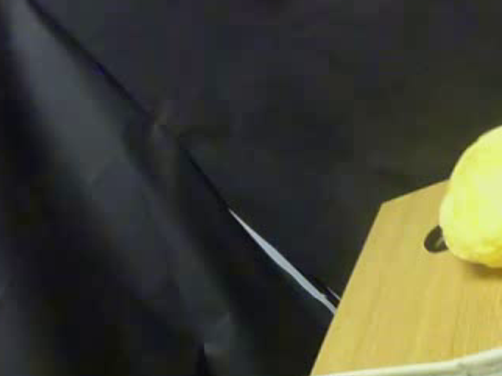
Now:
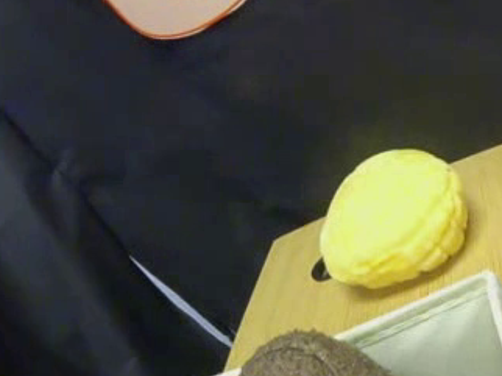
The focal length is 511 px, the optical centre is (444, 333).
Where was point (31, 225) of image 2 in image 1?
[125, 179]
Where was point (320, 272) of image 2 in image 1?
[434, 242]
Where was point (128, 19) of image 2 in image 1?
out of view
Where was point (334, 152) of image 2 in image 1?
[447, 117]
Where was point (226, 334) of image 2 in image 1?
[326, 295]
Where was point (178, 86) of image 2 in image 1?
[284, 43]
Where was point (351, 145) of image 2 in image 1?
[467, 112]
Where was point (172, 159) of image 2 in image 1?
[278, 117]
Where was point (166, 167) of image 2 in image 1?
[271, 125]
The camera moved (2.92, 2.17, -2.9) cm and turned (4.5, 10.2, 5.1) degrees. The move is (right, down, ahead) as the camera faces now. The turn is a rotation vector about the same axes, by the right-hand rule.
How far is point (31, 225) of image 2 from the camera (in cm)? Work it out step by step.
Match in image 1: (125, 179)
Lens distortion: too large to triangulate
Depth by eye ≈ 67.1 cm
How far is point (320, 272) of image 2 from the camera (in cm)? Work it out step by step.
Match in image 1: (434, 242)
Lens distortion: too large to triangulate
Depth by eye ≈ 64.7 cm
